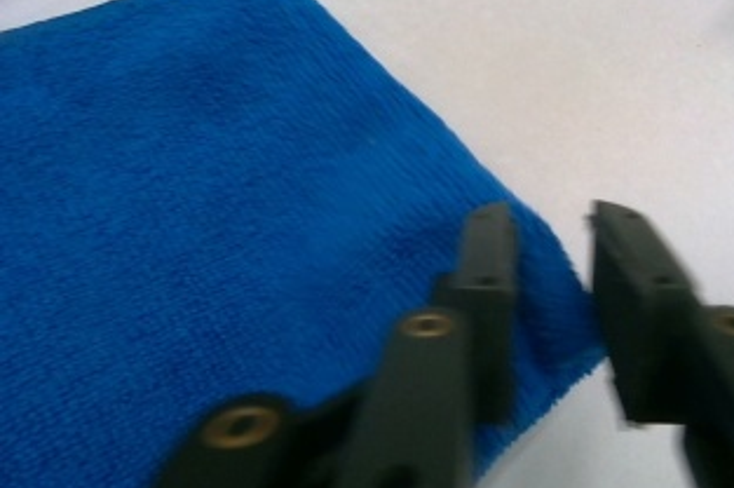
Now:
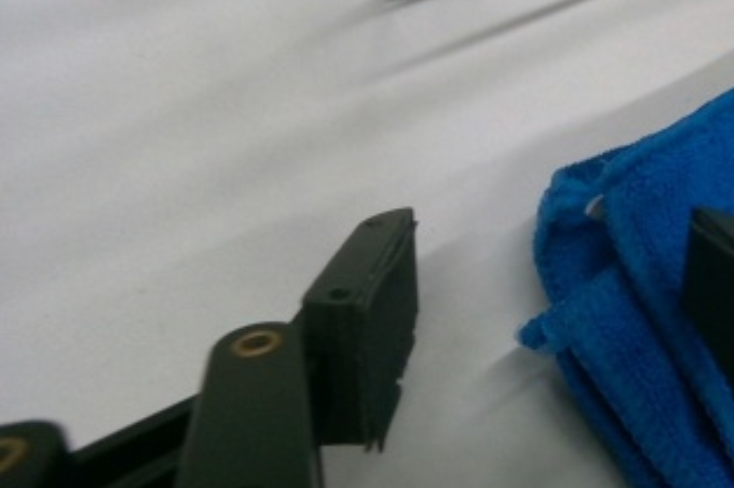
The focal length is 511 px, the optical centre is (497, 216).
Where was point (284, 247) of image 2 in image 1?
out of view
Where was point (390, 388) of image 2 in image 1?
on the gripper
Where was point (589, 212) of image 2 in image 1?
out of view
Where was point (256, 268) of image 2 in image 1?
out of view
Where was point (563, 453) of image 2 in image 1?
out of view
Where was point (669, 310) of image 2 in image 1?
moved
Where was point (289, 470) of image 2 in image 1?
on the gripper
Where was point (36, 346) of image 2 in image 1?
out of view
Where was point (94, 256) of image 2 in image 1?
out of view
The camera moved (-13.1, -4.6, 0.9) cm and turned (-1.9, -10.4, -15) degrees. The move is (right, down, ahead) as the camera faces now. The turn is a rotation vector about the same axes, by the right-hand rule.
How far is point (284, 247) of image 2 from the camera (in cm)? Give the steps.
Same point in image 1: out of view, so can't triangulate
Estimated depth ≈ 12.0 cm
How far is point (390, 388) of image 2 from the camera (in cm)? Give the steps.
Same point in image 1: it moves with the camera, so can't triangulate
Estimated depth ≈ 7.9 cm
